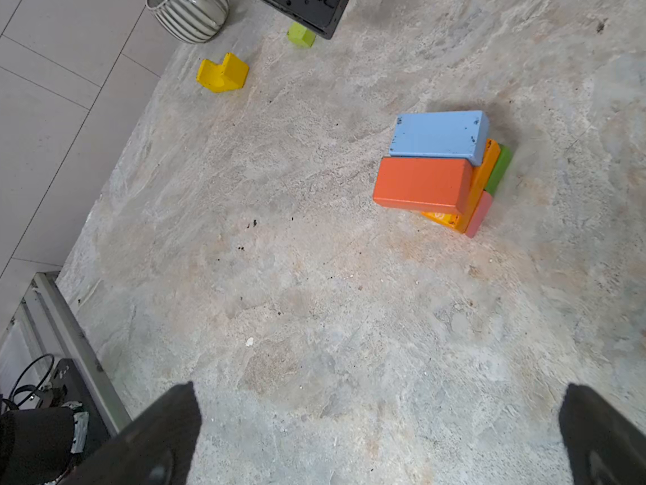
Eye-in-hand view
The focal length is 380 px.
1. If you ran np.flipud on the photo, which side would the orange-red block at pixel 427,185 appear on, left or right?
Right
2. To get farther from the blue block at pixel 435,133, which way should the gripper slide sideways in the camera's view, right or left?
Left
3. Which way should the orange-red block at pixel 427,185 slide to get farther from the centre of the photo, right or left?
Right
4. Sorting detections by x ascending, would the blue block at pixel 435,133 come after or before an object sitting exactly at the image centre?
After
